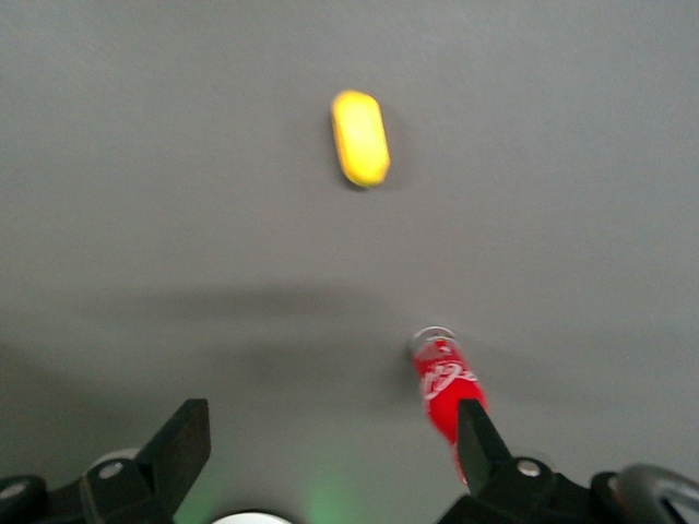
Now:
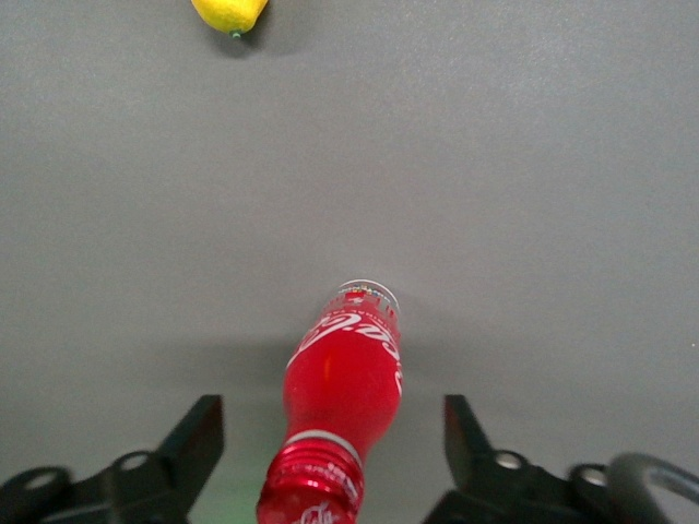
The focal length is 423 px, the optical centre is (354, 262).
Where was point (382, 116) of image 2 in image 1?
[447, 230]
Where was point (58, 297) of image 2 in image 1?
[227, 344]
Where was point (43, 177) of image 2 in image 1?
[219, 268]
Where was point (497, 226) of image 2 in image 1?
[513, 294]
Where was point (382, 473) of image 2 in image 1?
[438, 441]
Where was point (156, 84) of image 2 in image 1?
[300, 210]
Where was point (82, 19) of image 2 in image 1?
[251, 168]
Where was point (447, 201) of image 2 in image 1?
[484, 280]
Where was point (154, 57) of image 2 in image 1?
[299, 193]
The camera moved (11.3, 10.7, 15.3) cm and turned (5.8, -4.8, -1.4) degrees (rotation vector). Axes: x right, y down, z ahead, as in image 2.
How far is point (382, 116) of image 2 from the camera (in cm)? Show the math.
Same point in image 1: (447, 230)
Lens distortion: small
Corrected for the turn = (447, 230) rotated by (-5.8, 4.8, 1.4) degrees = (485, 275)
Parallax in y = 275 - 116 = 159 px
Pixels from centre = 275 - 262 = 13 px
Depth = (focal length * move down - pixels from centre * move ahead) / parallax = (423 * 10.7 - 13 * 15.3) / 159 = (4526.1 - 198.9) / 159 = 4327.2 / 159 = 27.2 cm
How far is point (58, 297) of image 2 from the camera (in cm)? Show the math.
Same point in image 1: (227, 344)
Lens distortion: small
Corrected for the turn = (227, 344) rotated by (-5.8, 4.8, 1.4) degrees = (260, 384)
Parallax in x = 260 - 58 = 202 px
Pixels from centre = 260 - 354 = -94 px
Depth = (focal length * move right - pixels from centre * move ahead) / parallax = (423 * 11.3 - (-94) * 15.3) / 202 = (4779.9 - (-1438.2)) / 202 = 6218.1 / 202 = 30.8 cm
